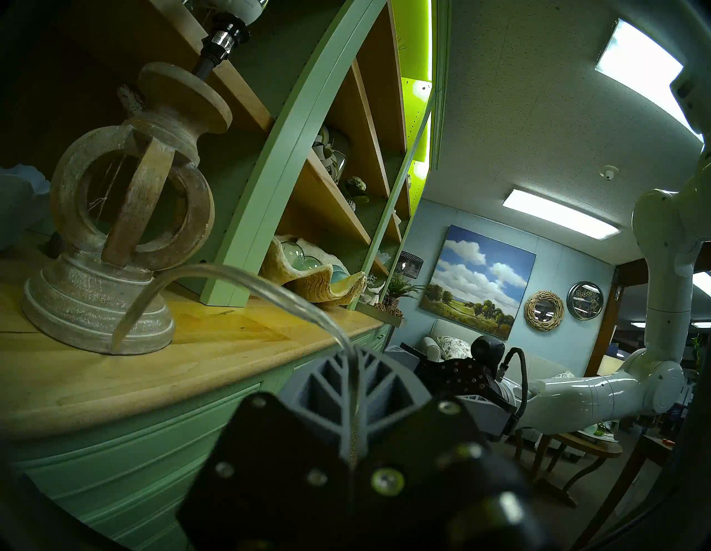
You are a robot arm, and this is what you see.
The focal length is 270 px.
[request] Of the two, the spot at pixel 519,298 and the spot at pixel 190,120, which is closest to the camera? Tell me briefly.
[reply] The nearer one is the spot at pixel 190,120.
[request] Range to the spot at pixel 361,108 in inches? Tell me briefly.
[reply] That's 28.4 inches.
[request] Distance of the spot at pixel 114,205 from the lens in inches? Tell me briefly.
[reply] Maybe 12.6 inches.
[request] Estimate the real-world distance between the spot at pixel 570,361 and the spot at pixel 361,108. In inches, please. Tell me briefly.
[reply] It comes to 169.7 inches.
